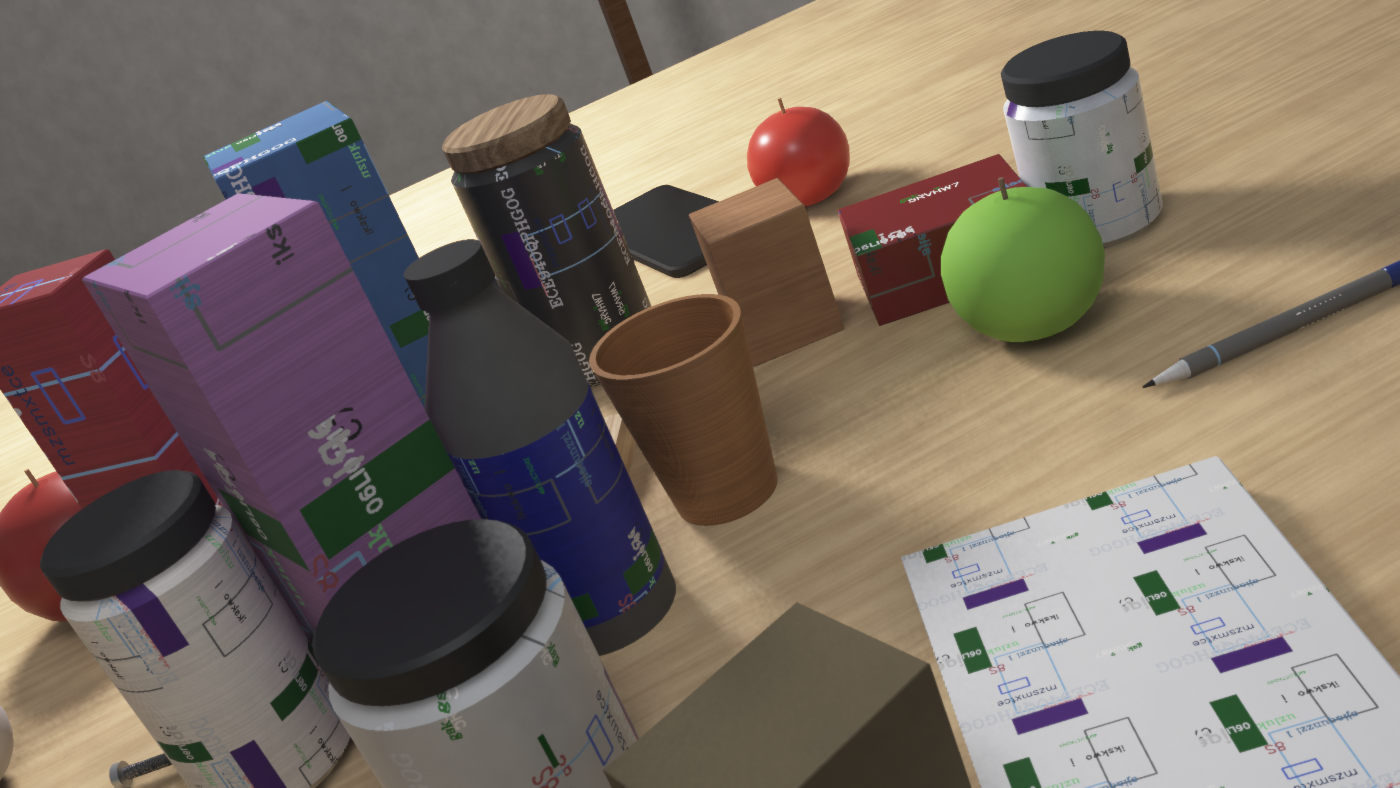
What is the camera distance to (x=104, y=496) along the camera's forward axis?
0.50 metres

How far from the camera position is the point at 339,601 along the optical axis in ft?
1.42

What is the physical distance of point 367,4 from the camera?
3165 mm

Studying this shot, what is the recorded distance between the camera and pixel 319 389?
17.74 inches

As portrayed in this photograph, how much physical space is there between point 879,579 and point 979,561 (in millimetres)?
47

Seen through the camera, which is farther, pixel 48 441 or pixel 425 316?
pixel 425 316

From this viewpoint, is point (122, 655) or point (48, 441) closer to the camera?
point (122, 655)

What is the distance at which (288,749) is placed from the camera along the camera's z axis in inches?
19.59

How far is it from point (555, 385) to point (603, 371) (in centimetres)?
6.9

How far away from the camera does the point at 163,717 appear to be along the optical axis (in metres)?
0.48

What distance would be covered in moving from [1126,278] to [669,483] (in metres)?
0.25

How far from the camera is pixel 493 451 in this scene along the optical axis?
47.9 centimetres

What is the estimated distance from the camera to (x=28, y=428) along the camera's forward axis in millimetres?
547

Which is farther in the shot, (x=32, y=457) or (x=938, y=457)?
(x=32, y=457)

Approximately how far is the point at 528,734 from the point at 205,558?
145 millimetres

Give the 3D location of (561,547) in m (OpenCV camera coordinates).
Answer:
(-0.053, 0.058, 0.499)

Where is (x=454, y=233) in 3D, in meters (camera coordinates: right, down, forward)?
(-0.199, -0.130, 1.067)

